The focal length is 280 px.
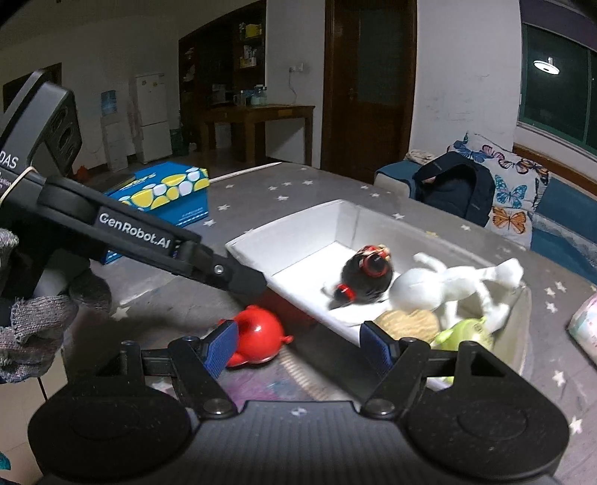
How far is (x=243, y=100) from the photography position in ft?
7.557

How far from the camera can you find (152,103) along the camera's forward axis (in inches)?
125.90

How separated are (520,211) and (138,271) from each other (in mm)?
1629

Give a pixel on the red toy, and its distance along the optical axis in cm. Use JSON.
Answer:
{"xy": [258, 336], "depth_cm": 21.4}

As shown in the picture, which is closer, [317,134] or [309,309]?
[309,309]

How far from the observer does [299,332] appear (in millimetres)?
226

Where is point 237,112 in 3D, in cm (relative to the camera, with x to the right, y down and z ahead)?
(-49.0, -115.8, 194.0)

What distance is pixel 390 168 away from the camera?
1.292 m

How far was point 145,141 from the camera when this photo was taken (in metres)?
3.393

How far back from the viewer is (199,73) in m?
3.183

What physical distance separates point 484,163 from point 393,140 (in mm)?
981

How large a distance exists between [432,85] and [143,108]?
3.707m

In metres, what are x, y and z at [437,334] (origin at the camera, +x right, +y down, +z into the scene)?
(0.124, 0.068, 0.222)

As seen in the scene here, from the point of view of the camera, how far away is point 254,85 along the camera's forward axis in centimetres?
267.2

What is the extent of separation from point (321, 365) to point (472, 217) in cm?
116.6

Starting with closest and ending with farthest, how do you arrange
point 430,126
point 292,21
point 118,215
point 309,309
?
point 118,215 < point 309,309 < point 430,126 < point 292,21

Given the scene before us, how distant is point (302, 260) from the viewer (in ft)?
1.223

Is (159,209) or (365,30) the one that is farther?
(365,30)
